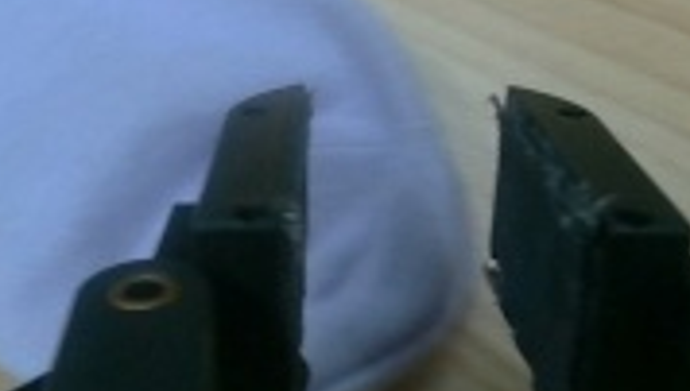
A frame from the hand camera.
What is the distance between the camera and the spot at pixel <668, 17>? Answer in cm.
15.4 cm

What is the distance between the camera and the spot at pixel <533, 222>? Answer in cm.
8.8 cm

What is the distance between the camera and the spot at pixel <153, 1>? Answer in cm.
15.3 cm

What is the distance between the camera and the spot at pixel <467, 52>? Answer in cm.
15.6 cm

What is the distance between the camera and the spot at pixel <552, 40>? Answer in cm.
15.5 cm

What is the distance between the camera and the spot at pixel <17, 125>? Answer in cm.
14.3 cm

